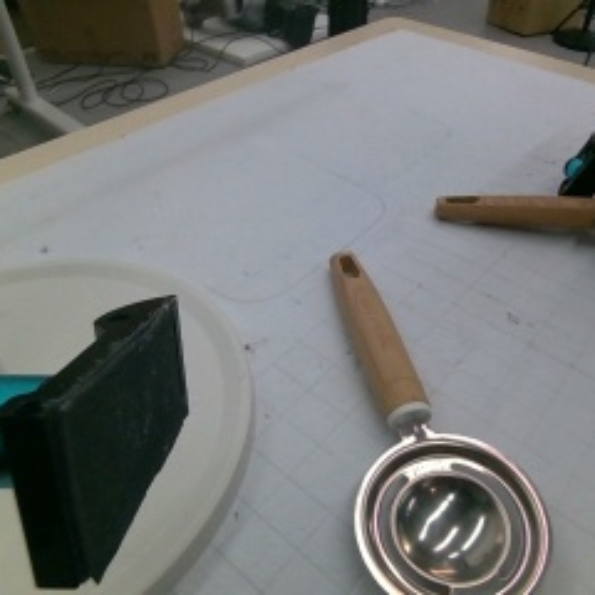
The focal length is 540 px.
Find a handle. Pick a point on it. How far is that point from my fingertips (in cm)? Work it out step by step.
Where the fingertips would meet: pixel (400, 331), depth ≈ 11.4 cm
Handle: pixel (400, 395), depth ≈ 23.7 cm
Ahead = object depth − fingertip depth = 23.7 − 11.4 = 12.3 cm
Right of the fingertips ≈ 1.0 cm
Down from the fingertips ≈ 3.6 cm
Distance = √(ahead² + right² + down²) = √(12.3² + 1.0² + 3.6²) = 12.9 cm
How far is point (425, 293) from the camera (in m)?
0.32
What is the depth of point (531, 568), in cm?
19.2
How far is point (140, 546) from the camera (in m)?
0.19
